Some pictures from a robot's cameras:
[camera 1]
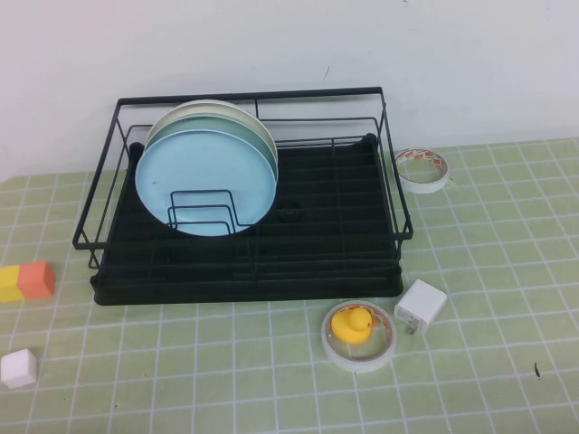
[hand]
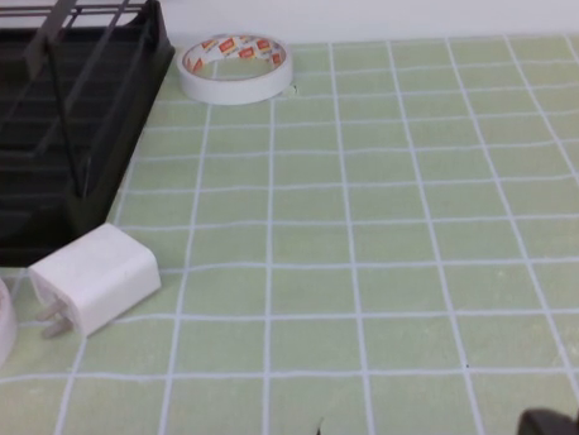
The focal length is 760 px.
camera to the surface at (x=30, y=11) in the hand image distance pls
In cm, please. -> Approx. 67.1 cm.
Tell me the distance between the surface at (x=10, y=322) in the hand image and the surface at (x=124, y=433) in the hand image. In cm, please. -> Approx. 9.3 cm.
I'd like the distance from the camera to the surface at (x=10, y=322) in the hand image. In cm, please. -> Approx. 39.4 cm.
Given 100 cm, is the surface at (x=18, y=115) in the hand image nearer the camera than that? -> Yes.
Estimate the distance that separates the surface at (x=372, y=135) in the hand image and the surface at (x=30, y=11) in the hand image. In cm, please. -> Approx. 33.0 cm.
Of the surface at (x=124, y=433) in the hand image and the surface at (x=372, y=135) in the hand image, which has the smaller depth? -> The surface at (x=124, y=433) in the hand image.
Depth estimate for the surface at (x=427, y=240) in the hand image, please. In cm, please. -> Approx. 45.5 cm.
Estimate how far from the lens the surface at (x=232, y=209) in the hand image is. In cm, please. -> Approx. 48.5 cm.
